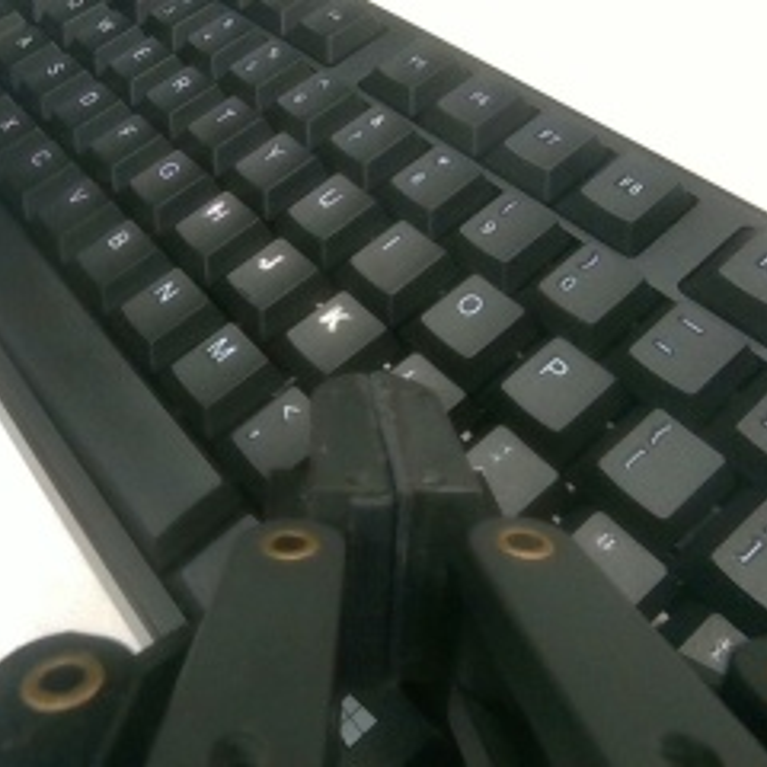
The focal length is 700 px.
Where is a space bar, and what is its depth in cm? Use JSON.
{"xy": [167, 493], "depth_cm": 11.3}
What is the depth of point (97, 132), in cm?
16.4
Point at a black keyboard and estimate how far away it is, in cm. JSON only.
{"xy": [228, 199], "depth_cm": 14.3}
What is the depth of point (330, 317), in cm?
12.4
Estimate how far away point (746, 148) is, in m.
0.159
